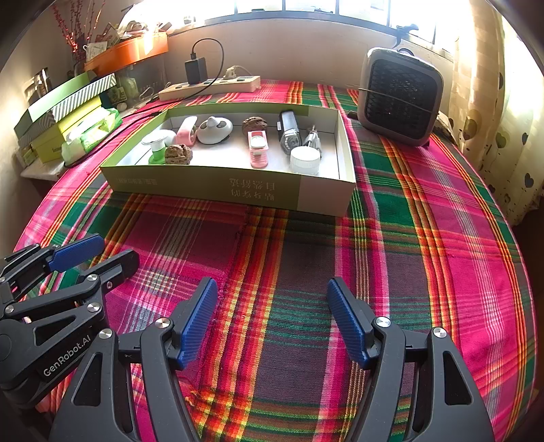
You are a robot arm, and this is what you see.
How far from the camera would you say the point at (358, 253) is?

about 13.8 centimetres

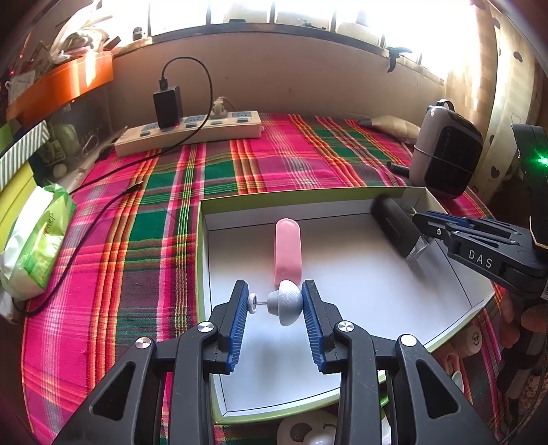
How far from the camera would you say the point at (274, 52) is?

about 33.2 centimetres

